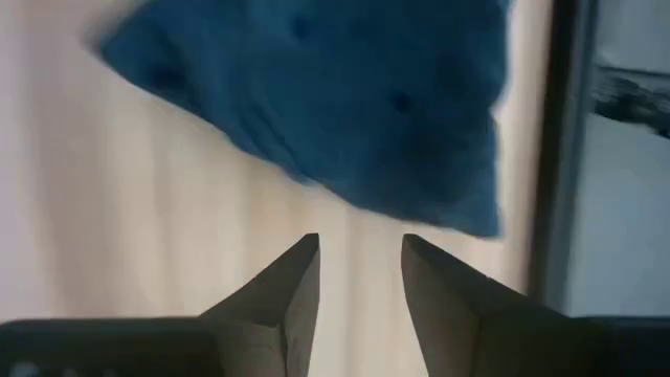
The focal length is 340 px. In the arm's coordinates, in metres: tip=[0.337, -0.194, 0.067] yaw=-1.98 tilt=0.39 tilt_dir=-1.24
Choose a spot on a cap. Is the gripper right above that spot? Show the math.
Cap: pixel (345, 100)
Spot straight below the gripper: (310, 210)
Offset right in the image ≈ 0.013 m
Offset up in the image ≈ 0.056 m
Image right, in the arm's axes = (cos(yaw), sin(yaw)) = (cos(-1.98), sin(-1.98)) = (-0.398, -0.917)
Image up, in the arm's axes = (-sin(yaw), cos(yaw)) = (0.917, -0.398)
Move = offset right × image right + offset up × image up = 0.013 × (-0.398, -0.917) + 0.056 × (0.917, -0.398) = (0.046, -0.034) m
New position = tip + move = (0.337, -0.194) + (0.046, -0.034) = (0.383, -0.228) m
Distance to move = √(0.046² + (-0.034)²) = 0.057 m
Lined up (within 0.02 m)? 0.057 ≥ 0.02, so no
